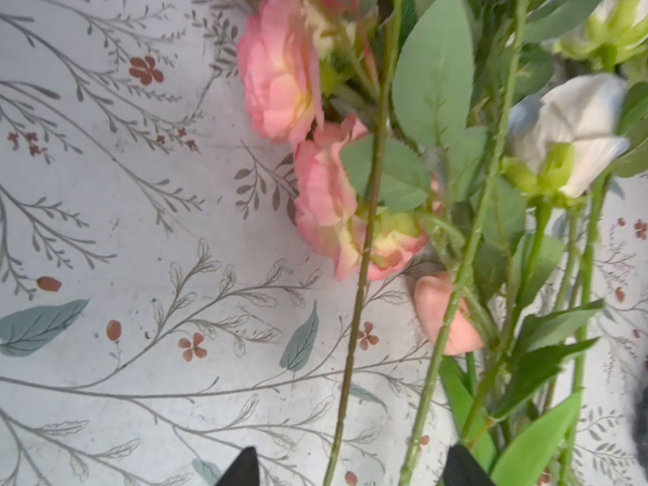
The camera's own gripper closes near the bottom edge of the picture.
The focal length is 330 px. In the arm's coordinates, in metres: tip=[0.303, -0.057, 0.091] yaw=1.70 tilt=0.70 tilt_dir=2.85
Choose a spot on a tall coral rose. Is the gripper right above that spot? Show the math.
Tall coral rose: pixel (277, 57)
Spot straight below the gripper: (298, 409)
Gap right in the image ≈ -0.021 m
Gap up in the image ≈ 0.134 m
Image right, in the arm's axes = (cos(yaw), sin(yaw)) = (cos(1.70), sin(1.70)) = (-0.129, 0.992)
Image up, in the arm's axes = (-sin(yaw), cos(yaw)) = (-0.992, -0.129)
Move = gap right × image right + gap up × image up = -0.021 × (-0.129, 0.992) + 0.134 × (-0.992, -0.129) = (-0.130, -0.038) m
New position = tip + move = (0.303, -0.057) + (-0.130, -0.038) = (0.173, -0.095) m
Length of the move = √((-0.130)² + (-0.038)²) = 0.135 m
Lined up (within 0.02 m)? 0.135 ≥ 0.02, so no
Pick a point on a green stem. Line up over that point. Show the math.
Green stem: pixel (465, 272)
Spot straight below the gripper: (298, 409)
Gap right in the image ≈ 0.063 m
Gap up in the image ≈ 0.059 m
Image right, in the arm's axes = (cos(yaw), sin(yaw)) = (cos(1.70), sin(1.70)) = (-0.129, 0.992)
Image up, in the arm's axes = (-sin(yaw), cos(yaw)) = (-0.992, -0.129)
Move = gap right × image right + gap up × image up = 0.063 × (-0.129, 0.992) + 0.059 × (-0.992, -0.129) = (-0.067, 0.055) m
New position = tip + move = (0.303, -0.057) + (-0.067, 0.055) = (0.236, -0.002) m
Length of the move = √((-0.067)² + 0.055²) = 0.087 m
Already lined up (within 0.02 m)? 0.087 ≥ 0.02, so no
